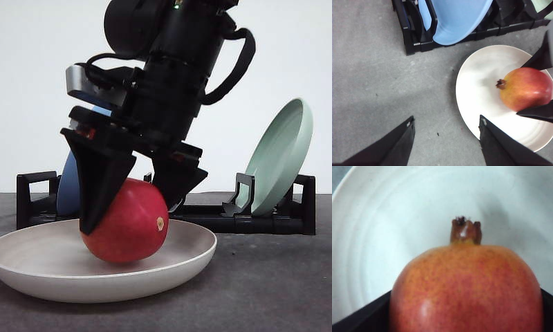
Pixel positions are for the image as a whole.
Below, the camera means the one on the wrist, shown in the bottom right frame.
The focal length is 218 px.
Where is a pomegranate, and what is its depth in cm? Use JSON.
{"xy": [466, 307], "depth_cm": 8.2}
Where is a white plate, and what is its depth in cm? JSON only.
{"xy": [378, 225], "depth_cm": 15.9}
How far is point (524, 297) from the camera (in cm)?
9.0
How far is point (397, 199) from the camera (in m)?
0.157
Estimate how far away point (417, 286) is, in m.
0.089
